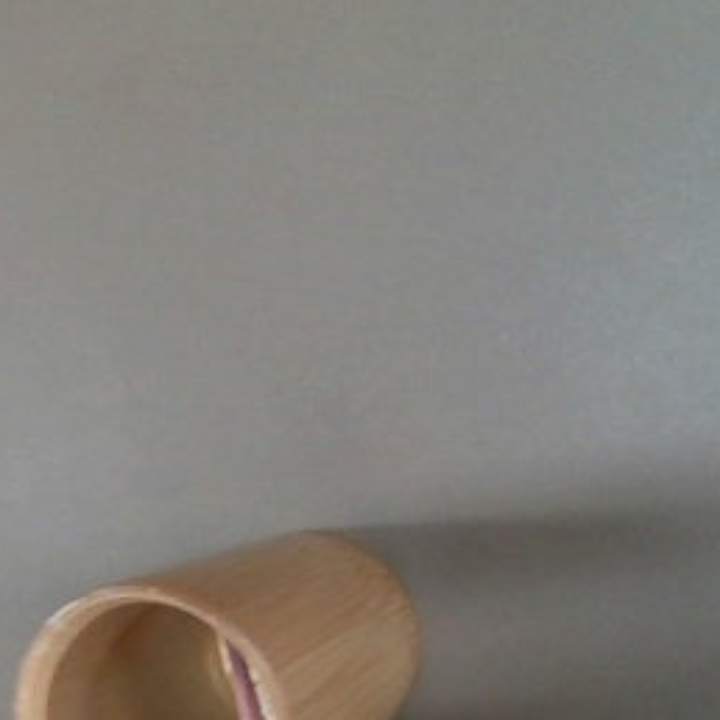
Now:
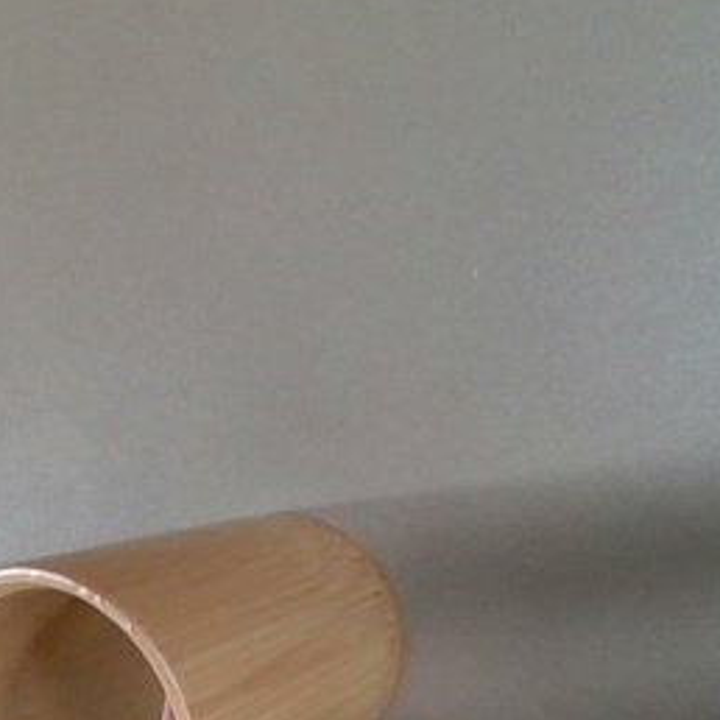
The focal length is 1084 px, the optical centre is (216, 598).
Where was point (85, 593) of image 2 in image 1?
[198, 611]
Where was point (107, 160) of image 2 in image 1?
[169, 203]
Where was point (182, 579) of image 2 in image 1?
[264, 596]
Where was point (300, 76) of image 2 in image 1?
[355, 148]
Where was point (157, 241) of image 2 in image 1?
[214, 280]
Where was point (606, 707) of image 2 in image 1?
[595, 710]
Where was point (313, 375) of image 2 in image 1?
[353, 411]
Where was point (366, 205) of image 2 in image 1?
[410, 267]
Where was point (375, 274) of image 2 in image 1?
[414, 329]
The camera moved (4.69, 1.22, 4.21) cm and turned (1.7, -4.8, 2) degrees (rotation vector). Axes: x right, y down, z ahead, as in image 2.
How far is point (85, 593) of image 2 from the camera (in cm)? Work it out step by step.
Same point in image 1: (198, 611)
Lens distortion: small
Corrected for the turn = (198, 611) rotated by (-1.7, 4.8, -2) degrees = (290, 642)
Parallax in x = 290 - 85 = 205 px
Pixels from centre = 290 - 216 = 74 px
Depth = (focal length * move right - pixels from centre * move ahead) / parallax = (1084 * 4.69 - 74 * 4.21) / 205 = (5083.96 - 311.54) / 205 = 4772.42 / 205 = 23.3 cm
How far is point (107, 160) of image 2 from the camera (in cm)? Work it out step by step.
Same point in image 1: (169, 203)
Lens distortion: small
Corrected for the turn = (169, 203) rotated by (-1.7, 4.8, -2) degrees = (247, 240)
Parallax in x = 247 - 107 = 140 px
Pixels from centre = 247 - 216 = 31 px
Depth = (focal length * move right - pixels from centre * move ahead) / parallax = (1084 * 4.69 - 31 * 4.21) / 140 = (5083.96 - 130.51) / 140 = 4953.45 / 140 = 35.4 cm
